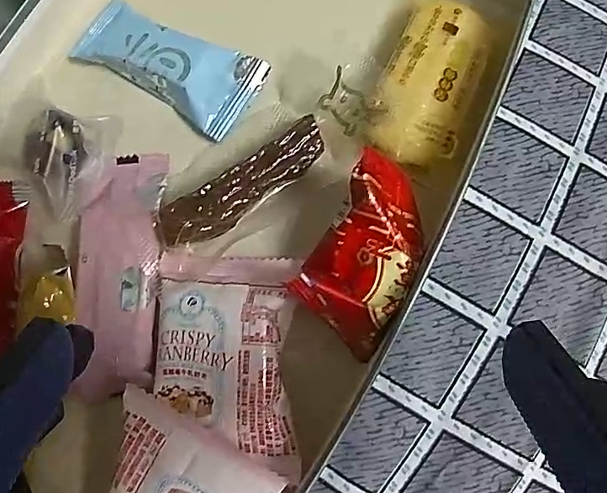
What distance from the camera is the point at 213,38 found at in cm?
20.1

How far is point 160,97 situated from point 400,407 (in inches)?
5.80

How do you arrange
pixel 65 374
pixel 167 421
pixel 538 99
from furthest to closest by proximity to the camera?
pixel 538 99
pixel 167 421
pixel 65 374

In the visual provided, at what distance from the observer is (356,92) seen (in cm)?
18.7

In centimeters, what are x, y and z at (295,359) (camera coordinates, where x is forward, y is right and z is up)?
(16.7, -0.2, -3.7)

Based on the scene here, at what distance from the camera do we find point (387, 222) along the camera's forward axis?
155 mm

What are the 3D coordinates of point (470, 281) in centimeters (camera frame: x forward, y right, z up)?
(16.8, 5.6, -1.3)

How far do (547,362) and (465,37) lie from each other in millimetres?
139

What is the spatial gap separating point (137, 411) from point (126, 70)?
0.445 ft

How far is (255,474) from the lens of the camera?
5.69 inches

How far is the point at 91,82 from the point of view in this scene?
20.3 centimetres

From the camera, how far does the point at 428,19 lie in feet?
0.602

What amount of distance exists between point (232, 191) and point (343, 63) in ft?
0.217

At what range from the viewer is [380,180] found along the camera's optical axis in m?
0.161

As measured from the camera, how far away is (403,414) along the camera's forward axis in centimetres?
16.2

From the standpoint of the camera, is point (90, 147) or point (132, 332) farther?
point (90, 147)

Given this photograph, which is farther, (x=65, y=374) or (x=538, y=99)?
(x=538, y=99)

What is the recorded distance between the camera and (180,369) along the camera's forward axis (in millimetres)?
161

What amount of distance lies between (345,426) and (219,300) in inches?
2.27

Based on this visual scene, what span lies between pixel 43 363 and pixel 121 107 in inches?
5.48

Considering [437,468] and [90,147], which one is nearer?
[437,468]

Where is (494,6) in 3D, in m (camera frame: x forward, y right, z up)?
(0.184, 0.079, 0.095)

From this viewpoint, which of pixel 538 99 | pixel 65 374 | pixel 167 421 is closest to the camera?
pixel 65 374
